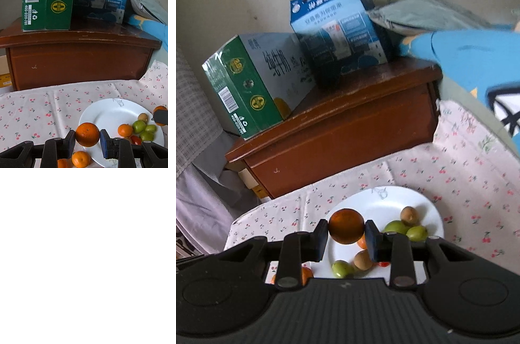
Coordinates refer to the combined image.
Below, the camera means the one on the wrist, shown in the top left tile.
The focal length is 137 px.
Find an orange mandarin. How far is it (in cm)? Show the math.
Pixel: (87, 131)
Edge pixels: (87, 122), (87, 147)
Apparent size = 147 - 122 = 25 px
Real size: about 2.8 cm
Depth = focal length * real size / apparent size = 137 * 2.8 / 25 = 15.3 cm
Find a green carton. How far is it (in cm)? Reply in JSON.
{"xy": [46, 1], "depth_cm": 22.2}
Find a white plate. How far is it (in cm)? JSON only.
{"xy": [106, 112], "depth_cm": 33.6}
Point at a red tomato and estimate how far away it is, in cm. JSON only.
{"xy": [136, 139], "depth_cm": 26.5}
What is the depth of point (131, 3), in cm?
45.1
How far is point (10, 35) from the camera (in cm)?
24.4
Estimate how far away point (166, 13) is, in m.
0.402
